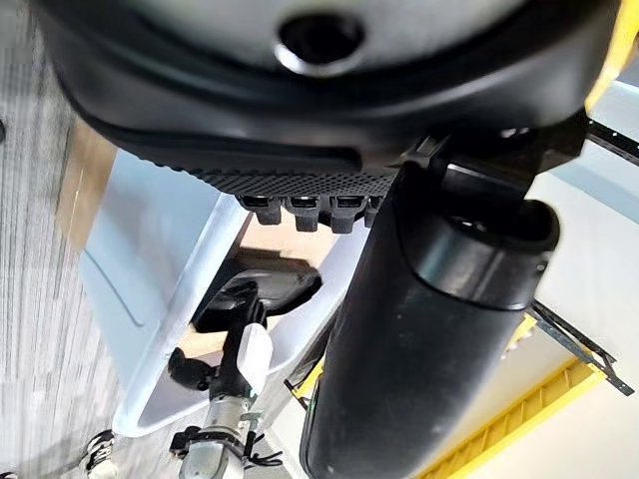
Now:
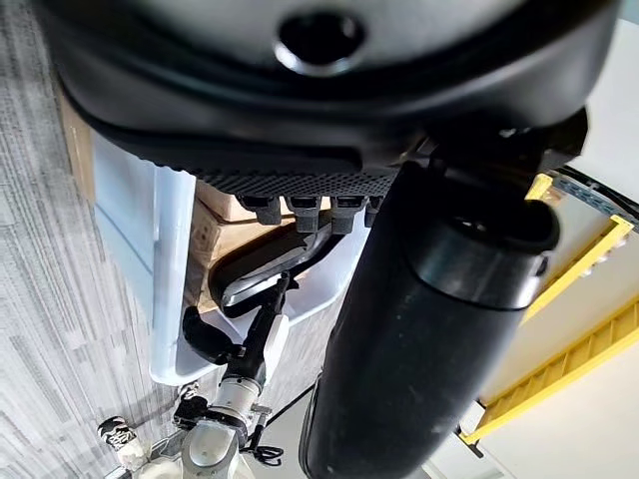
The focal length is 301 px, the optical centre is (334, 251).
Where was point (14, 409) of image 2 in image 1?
out of view
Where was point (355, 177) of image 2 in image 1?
on the gripper
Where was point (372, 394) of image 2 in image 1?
on the gripper
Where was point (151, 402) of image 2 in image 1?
[52, 458]
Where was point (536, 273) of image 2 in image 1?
on the gripper
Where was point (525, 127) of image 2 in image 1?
on the gripper
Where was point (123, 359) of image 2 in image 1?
[37, 404]
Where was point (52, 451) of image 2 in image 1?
out of view
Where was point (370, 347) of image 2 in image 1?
on the gripper
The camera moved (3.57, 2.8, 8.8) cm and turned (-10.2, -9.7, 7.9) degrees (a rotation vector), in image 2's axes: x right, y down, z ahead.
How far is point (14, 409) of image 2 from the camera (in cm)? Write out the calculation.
In image 1: out of view, so can't triangulate
Estimated depth ≈ 75.1 cm
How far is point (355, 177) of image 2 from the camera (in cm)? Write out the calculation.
In image 1: it moves with the camera, so can't triangulate
Estimated depth ≈ 7.9 cm
